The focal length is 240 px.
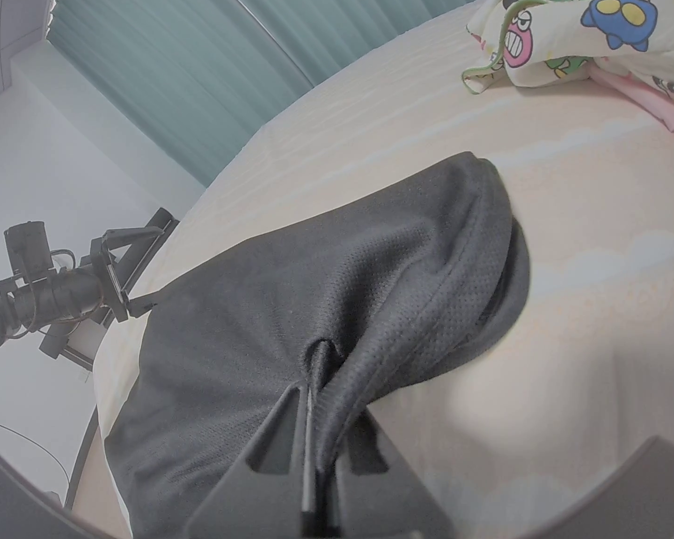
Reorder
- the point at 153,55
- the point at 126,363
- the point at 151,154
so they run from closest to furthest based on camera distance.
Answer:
1. the point at 126,363
2. the point at 153,55
3. the point at 151,154

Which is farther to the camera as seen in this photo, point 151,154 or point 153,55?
point 151,154

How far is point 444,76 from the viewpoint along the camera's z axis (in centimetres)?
23.2

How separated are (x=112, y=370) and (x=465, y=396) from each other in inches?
22.47

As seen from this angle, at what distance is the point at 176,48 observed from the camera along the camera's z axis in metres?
1.06

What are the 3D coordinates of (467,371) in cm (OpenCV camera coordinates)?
(4.7, 3.6, 7.8)

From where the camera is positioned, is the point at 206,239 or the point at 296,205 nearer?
the point at 296,205

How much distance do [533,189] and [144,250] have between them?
8.051 feet

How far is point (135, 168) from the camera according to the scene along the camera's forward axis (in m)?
1.68

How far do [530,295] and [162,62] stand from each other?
2305mm

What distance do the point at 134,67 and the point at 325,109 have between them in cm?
212.4

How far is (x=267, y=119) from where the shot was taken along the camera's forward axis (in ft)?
5.05

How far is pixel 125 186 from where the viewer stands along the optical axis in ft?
5.67

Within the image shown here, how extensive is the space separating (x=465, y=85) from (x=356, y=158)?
0.13 m

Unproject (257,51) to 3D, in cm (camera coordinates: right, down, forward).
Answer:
(-46.5, -134.4, 111.2)

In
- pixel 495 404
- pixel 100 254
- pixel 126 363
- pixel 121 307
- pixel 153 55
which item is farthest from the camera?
pixel 153 55

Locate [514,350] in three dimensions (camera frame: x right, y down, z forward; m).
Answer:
(0.063, 0.029, 0.075)

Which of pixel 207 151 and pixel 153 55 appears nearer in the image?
pixel 153 55

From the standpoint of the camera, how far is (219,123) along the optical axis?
1.61 m

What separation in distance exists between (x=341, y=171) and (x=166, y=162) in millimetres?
2551

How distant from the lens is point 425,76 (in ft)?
0.87

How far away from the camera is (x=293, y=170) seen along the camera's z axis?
1.084ft

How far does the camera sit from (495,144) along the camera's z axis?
0.428ft
